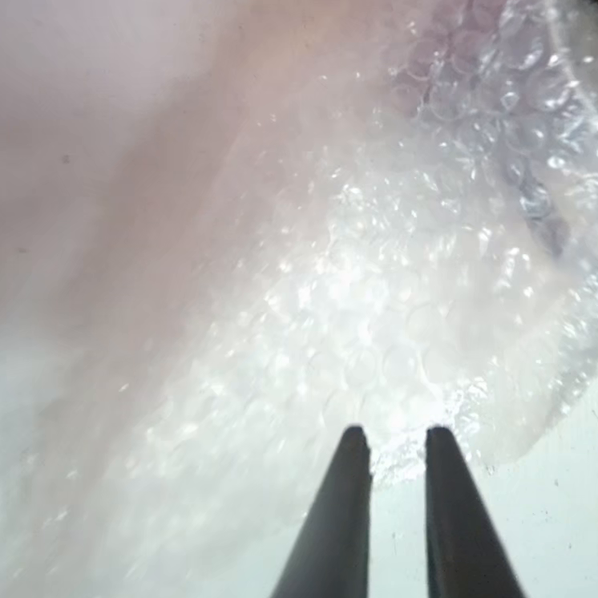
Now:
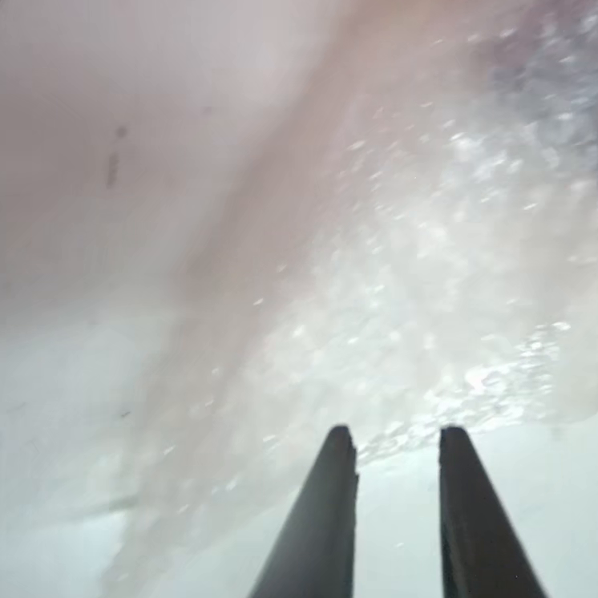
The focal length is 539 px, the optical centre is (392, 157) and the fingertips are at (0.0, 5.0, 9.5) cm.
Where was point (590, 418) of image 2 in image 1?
[521, 456]
